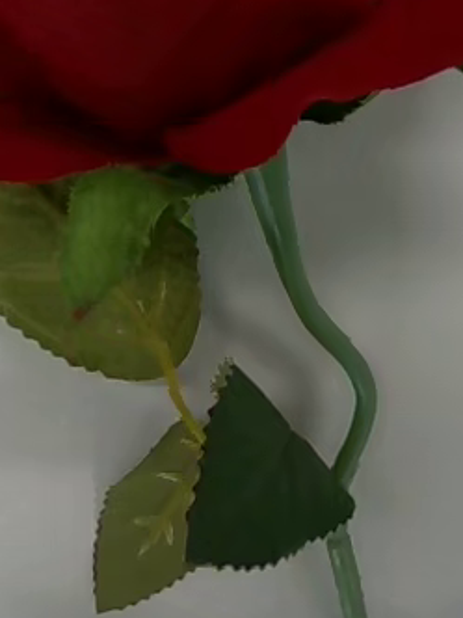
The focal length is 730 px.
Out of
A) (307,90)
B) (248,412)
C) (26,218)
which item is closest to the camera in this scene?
(307,90)

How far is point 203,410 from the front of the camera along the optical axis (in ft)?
0.51

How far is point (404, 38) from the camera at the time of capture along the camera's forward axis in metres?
0.07

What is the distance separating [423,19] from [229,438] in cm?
5.8

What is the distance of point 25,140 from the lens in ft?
0.30

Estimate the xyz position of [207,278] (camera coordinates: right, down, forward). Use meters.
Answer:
(-0.005, -0.006, 0.147)

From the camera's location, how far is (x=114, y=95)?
0.278ft

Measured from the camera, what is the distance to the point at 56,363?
15.2 centimetres

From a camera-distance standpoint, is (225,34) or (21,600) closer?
(225,34)

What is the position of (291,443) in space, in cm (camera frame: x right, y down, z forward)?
(0.9, 2.1, 11.3)

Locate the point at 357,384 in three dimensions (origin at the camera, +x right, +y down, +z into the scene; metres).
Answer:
(0.027, 0.016, 0.154)

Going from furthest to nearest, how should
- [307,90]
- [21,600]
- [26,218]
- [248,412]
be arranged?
[21,600]
[26,218]
[248,412]
[307,90]

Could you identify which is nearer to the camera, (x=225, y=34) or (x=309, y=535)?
(x=225, y=34)

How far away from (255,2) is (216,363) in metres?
0.09

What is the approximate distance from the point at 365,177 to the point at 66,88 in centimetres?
7.1

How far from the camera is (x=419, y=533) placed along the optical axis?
0.544 feet

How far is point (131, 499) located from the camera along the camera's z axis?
0.16 metres

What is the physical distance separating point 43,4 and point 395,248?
90 mm

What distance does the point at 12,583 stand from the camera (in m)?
0.17

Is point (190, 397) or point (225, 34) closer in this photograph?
point (225, 34)

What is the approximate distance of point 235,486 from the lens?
9.9cm

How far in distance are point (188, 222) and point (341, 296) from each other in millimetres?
35

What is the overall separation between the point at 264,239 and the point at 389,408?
46 millimetres
